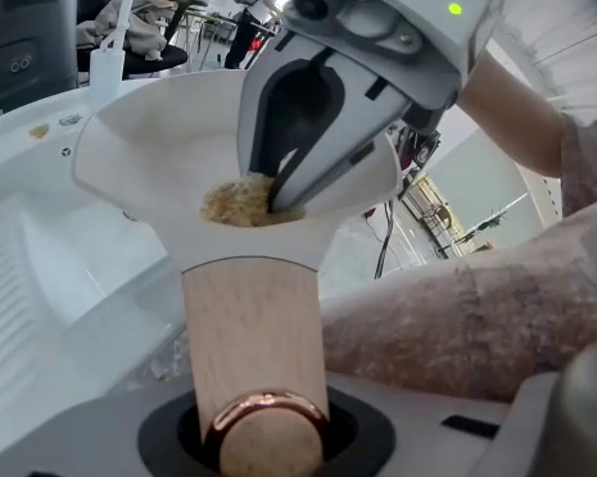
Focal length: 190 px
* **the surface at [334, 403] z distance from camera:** 0.060 metres
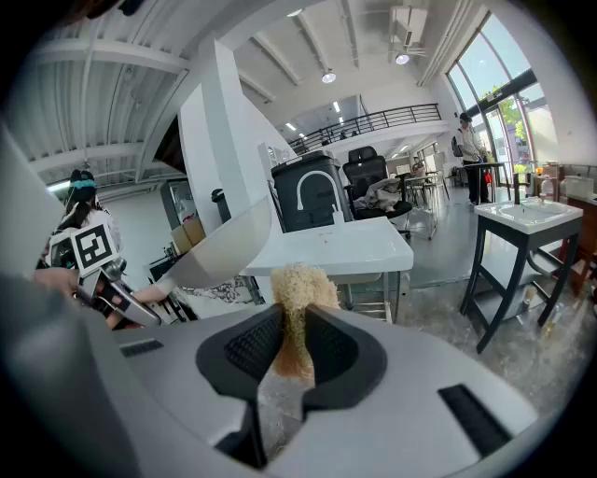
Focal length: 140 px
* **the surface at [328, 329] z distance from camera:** 0.075 metres
